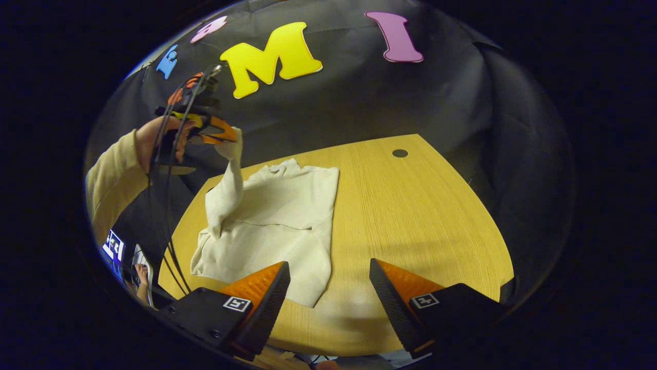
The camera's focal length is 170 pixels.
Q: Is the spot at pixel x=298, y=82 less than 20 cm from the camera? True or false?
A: False.
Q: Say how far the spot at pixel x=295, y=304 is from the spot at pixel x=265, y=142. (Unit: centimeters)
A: 65.7 cm.
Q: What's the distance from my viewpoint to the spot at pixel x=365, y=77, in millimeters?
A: 426 mm.
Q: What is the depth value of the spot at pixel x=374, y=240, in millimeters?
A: 309 mm.
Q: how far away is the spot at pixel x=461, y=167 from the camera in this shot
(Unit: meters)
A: 0.641 m.
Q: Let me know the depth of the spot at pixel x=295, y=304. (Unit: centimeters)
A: 23.3 cm.
